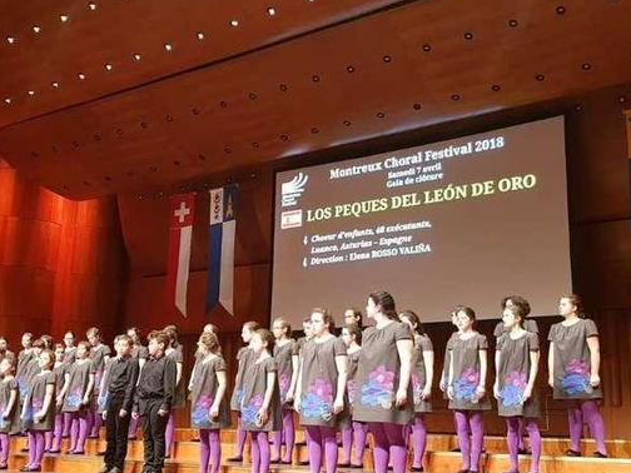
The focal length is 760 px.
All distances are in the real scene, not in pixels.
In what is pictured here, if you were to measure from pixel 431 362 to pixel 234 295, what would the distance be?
22.8 feet

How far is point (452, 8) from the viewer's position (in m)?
8.38

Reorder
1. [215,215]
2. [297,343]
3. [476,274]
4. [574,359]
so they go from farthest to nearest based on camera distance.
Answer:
1. [215,215]
2. [476,274]
3. [297,343]
4. [574,359]

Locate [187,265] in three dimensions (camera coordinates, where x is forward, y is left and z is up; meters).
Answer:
(12.49, 2.11, -0.48)

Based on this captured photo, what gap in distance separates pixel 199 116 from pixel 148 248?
3.93m

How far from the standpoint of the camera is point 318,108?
10.2m

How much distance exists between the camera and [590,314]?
9679mm

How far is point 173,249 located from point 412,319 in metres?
6.87

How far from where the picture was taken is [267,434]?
5971mm

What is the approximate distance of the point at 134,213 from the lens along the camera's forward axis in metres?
13.8

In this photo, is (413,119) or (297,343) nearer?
(297,343)

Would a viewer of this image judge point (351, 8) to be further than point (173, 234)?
No

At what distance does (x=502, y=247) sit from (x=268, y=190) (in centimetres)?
439

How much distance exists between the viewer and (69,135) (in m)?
12.0

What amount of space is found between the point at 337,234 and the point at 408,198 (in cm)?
113

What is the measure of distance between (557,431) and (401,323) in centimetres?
521

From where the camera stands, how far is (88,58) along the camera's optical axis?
984cm

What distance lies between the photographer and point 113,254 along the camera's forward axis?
15150mm

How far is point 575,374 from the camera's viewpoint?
6.16 m

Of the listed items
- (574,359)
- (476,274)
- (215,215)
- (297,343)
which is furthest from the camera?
(215,215)

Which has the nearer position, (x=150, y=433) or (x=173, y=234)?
(x=150, y=433)

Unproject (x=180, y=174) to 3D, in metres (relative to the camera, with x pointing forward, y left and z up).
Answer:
(12.17, 2.16, 0.99)

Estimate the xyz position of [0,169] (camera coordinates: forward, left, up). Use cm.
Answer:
(1424, 593, 126)
